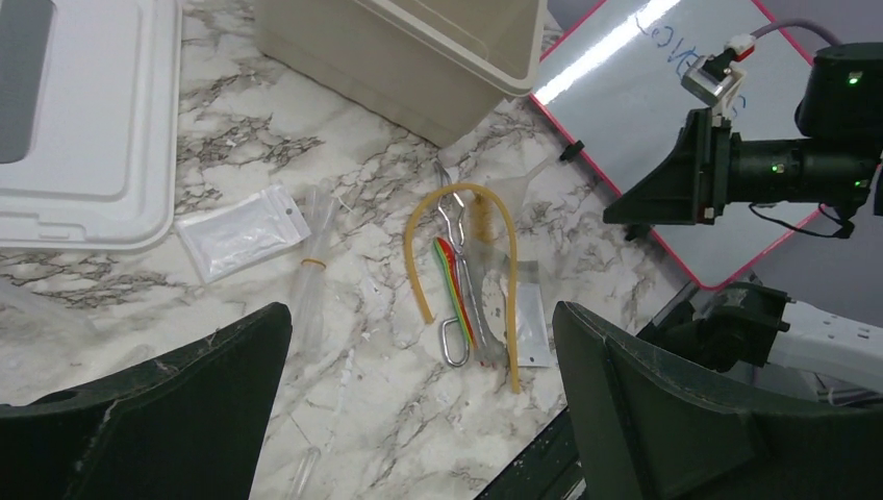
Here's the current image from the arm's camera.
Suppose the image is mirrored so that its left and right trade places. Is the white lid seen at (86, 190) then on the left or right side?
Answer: Right.
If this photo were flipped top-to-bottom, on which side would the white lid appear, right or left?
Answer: Left.
